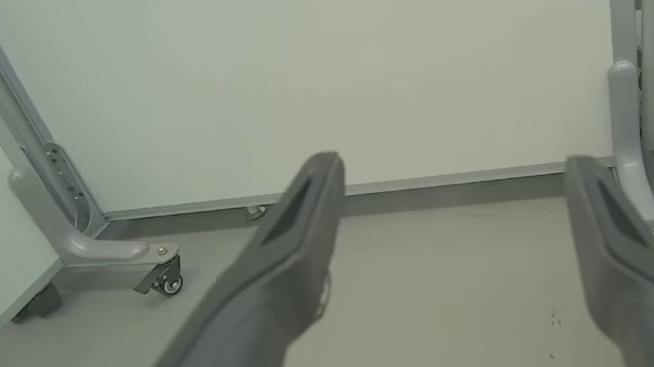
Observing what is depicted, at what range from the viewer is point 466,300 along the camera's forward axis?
0.767m

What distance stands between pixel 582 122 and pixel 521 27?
176 mm

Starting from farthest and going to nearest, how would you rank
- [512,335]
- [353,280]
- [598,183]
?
1. [353,280]
2. [512,335]
3. [598,183]

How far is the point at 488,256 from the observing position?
819 millimetres

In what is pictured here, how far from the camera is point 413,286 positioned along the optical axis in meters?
0.822

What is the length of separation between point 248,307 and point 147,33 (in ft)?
2.919

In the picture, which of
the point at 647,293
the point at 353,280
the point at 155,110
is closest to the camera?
the point at 647,293

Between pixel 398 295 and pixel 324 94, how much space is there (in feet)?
1.057

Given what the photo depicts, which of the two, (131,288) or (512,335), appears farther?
(131,288)

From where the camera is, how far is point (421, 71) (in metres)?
0.806

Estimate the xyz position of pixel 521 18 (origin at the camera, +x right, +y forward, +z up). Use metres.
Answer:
(0.265, 0.720, 0.225)

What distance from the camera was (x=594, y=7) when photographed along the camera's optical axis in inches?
26.85

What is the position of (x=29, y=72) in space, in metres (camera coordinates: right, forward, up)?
(-0.482, 0.998, 0.186)

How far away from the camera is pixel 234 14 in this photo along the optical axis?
2.746 feet

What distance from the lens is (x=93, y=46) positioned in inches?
36.80

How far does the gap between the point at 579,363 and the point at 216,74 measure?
25.89 inches

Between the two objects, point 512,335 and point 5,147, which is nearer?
point 512,335

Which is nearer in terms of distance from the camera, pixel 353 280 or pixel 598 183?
pixel 598 183

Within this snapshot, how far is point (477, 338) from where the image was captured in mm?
711

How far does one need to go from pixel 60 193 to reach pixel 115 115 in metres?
0.181

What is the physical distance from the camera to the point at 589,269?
87 millimetres

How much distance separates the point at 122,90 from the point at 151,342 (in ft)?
1.306

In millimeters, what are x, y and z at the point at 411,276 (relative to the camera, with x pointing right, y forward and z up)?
(127, 844, -139)
